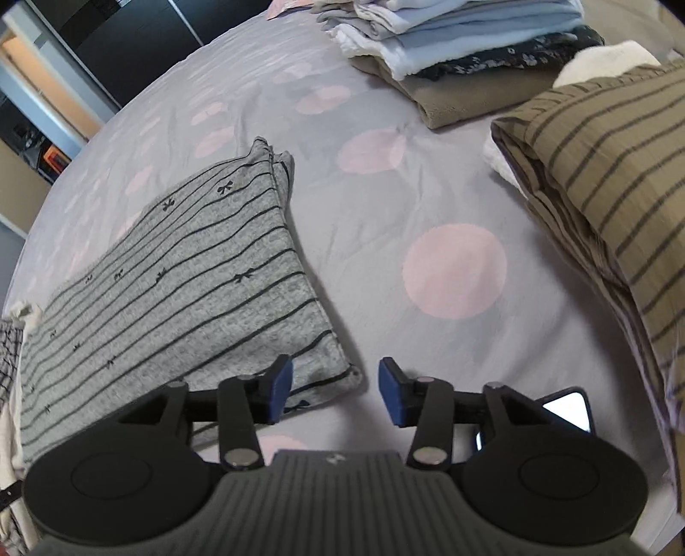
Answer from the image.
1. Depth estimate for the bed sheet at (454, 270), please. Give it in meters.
0.199 m
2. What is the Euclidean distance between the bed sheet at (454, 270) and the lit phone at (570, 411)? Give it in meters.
0.115 m
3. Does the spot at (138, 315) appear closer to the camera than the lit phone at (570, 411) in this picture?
Nope
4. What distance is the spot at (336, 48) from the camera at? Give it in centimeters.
43.6 cm
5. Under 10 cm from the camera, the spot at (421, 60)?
Nope
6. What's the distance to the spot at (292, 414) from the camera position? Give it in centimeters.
18.7 cm
